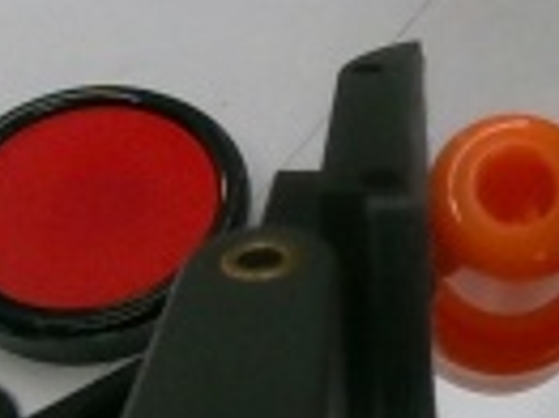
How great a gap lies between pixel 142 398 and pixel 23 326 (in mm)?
140

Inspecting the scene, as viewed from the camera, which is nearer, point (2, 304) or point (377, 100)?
point (377, 100)

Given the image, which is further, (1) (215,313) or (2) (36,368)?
(2) (36,368)

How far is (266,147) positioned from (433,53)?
5.6 cm

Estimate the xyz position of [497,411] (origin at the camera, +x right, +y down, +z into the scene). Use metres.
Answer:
(0.046, 0.043, 0.191)

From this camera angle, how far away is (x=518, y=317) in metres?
0.105

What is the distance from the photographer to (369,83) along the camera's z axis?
103 millimetres

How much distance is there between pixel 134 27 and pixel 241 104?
41 mm

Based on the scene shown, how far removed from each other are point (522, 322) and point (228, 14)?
0.179 m

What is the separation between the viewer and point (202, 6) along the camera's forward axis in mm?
269

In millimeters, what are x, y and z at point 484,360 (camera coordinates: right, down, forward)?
(24, 18, 106)

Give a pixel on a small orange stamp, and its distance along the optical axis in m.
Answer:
(514, 249), 0.098 m

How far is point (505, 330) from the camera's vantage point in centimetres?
10.5

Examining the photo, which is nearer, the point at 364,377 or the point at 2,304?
the point at 364,377

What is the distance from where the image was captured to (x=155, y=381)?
6.6cm

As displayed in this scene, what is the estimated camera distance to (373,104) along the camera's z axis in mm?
98

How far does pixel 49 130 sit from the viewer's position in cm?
22.7

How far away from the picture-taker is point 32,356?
203 mm
